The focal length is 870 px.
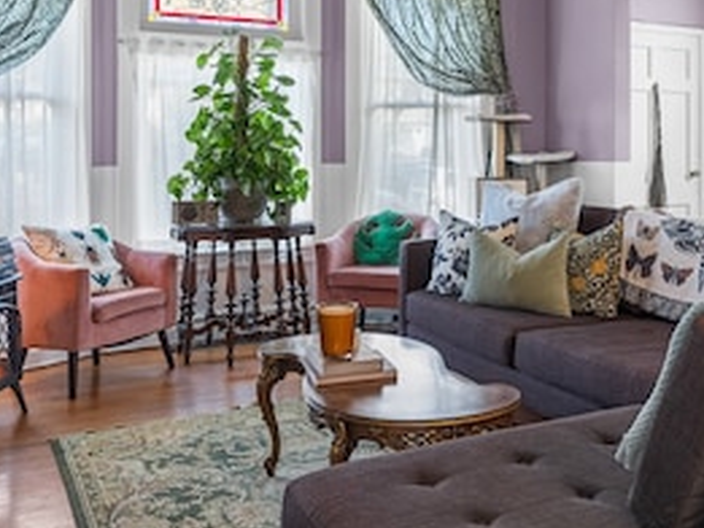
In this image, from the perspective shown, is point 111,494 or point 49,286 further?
point 49,286

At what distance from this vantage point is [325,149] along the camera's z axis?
584cm

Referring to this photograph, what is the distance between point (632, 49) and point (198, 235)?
318cm

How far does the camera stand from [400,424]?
2485 millimetres

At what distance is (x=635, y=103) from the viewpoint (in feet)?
19.3

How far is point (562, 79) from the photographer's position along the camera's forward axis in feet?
18.6

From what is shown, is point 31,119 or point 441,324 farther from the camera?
point 31,119

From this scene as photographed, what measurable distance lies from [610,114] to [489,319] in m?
2.14

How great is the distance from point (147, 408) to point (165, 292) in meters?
0.78

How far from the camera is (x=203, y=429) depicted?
3.89m

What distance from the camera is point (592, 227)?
169 inches

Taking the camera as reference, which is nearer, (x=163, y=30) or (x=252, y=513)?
(x=252, y=513)

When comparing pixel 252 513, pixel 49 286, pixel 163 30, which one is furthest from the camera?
pixel 163 30

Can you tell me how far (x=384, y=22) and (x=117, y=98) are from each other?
67.7 inches

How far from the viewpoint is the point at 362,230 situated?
5485 millimetres

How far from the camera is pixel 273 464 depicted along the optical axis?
10.9 ft

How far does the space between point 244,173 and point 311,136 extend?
2.83 ft

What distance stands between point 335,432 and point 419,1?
378cm

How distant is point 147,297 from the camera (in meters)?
4.76

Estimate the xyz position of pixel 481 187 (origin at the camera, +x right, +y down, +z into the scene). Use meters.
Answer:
(0.86, -0.51, 5.66)

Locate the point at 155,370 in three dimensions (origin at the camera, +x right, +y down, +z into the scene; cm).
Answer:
(-101, 54, 502)

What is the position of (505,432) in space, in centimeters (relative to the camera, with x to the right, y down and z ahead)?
(39, 41, 217)

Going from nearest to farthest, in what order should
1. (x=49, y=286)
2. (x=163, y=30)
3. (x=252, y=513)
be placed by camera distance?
(x=252, y=513)
(x=49, y=286)
(x=163, y=30)
